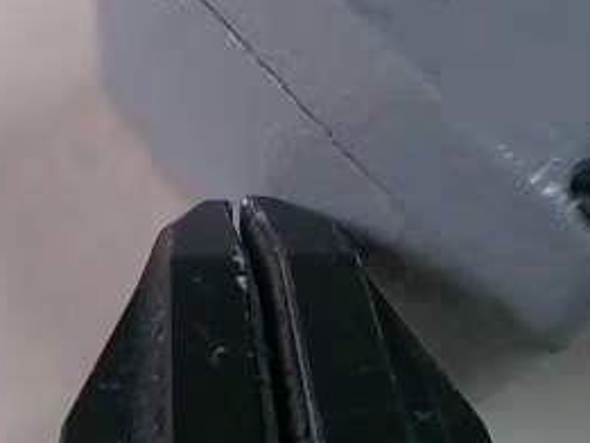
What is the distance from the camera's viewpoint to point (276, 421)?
6.8 centimetres

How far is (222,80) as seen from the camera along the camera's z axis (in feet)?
0.305

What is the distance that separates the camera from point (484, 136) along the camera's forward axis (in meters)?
0.074

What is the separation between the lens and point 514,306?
8.2cm

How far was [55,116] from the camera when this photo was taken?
0.128 m

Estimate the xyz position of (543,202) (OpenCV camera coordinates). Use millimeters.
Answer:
(19, -2, 73)

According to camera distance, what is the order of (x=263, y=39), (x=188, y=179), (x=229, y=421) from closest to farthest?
(x=229, y=421) → (x=263, y=39) → (x=188, y=179)

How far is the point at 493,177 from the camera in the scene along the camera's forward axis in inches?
2.94

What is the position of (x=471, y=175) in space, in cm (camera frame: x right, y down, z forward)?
(1.4, -0.4, 7.6)

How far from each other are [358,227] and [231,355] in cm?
2.2

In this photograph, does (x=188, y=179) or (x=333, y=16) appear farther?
(x=188, y=179)

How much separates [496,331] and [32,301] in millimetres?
60

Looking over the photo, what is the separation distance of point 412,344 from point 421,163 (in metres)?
0.015

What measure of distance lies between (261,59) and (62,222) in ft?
0.155

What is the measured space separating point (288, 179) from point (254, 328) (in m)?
0.022

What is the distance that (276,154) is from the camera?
0.298ft

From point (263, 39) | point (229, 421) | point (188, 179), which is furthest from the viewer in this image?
point (188, 179)

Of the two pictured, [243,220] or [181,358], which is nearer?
[181,358]

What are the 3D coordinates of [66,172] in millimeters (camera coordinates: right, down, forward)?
(-32, -7, 124)

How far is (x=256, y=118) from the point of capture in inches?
3.59

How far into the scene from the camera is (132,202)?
123mm

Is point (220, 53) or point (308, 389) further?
point (220, 53)

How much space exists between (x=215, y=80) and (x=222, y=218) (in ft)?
0.049
